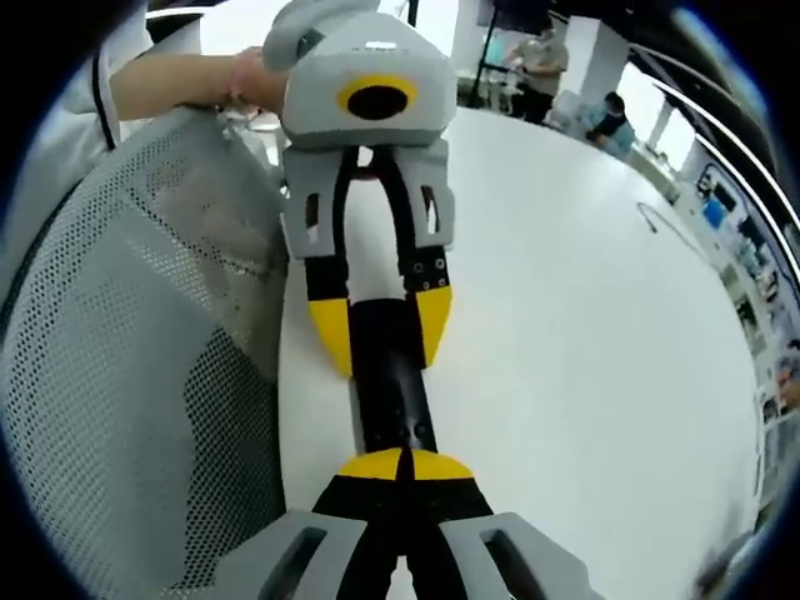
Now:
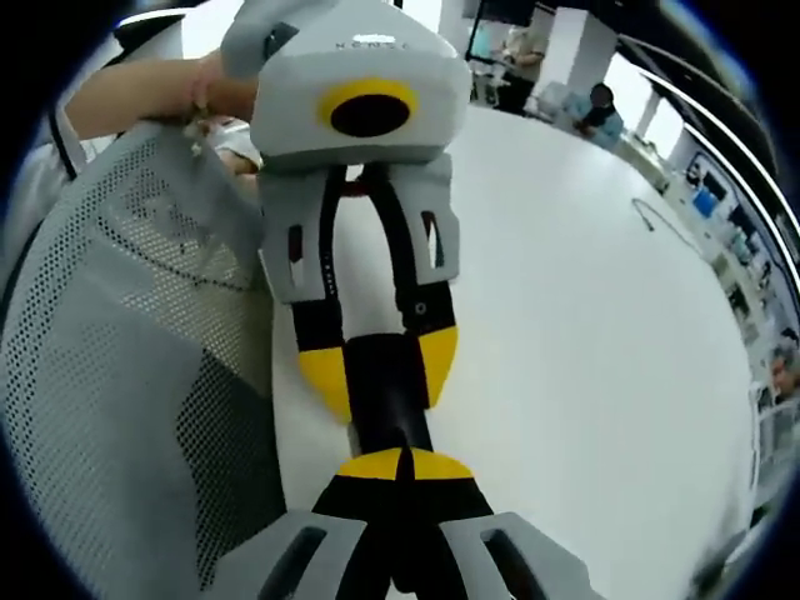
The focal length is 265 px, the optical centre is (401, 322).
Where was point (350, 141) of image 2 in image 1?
[361, 124]
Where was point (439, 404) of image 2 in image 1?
[435, 364]
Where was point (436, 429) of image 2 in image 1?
[433, 393]
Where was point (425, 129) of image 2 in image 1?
[422, 115]
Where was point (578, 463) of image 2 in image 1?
[575, 441]
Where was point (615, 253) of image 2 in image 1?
[617, 250]
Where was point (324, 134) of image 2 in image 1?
[341, 116]
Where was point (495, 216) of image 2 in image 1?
[498, 210]
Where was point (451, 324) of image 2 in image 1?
[446, 284]
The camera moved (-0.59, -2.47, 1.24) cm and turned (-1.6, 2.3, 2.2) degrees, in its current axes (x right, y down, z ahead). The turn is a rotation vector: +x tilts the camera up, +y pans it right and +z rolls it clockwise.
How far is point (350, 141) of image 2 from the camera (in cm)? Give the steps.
Same point in image 1: (361, 124)
Lens distortion: too large to triangulate
Depth ≈ 7.3 cm
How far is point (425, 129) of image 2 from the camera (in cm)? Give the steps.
Same point in image 1: (422, 115)
Lens distortion: too large to triangulate
Depth ≈ 7.0 cm
